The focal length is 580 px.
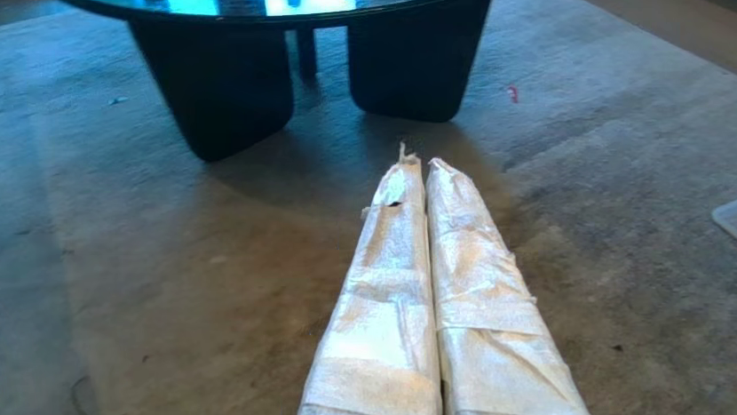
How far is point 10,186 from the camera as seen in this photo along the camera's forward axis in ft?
3.681

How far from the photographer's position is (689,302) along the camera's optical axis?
887 mm

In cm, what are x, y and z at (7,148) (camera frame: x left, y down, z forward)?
(76.6, -12.5, 120.8)

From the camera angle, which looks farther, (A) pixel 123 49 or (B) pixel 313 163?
(A) pixel 123 49

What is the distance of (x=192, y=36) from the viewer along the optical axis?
94.0 cm

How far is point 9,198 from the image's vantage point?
1092 mm

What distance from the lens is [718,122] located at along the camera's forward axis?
4.022ft

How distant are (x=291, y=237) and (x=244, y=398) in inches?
11.96

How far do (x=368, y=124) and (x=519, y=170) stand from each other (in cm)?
33.3

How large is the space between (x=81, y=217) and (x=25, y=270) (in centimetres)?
13.6

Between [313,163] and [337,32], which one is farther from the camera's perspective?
[337,32]

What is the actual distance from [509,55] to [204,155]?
2.630 ft

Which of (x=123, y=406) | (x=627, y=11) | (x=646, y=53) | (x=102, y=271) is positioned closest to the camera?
(x=123, y=406)

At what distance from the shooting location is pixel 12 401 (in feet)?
2.594

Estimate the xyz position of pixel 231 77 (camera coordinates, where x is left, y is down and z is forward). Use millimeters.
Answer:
(251, -236, 1044)

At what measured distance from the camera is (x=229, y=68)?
1.030 m

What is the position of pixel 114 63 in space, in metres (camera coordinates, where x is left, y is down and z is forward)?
(0.649, -0.368, 1.460)

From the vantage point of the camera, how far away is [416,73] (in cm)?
115.9

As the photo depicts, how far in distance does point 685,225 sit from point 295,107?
821 mm

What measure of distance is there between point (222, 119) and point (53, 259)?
383 mm

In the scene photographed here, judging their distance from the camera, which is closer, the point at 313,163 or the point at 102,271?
the point at 102,271

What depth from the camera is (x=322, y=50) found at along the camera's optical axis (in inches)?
58.14

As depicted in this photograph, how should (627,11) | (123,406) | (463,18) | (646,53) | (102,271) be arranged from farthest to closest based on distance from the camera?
(627,11)
(646,53)
(463,18)
(102,271)
(123,406)
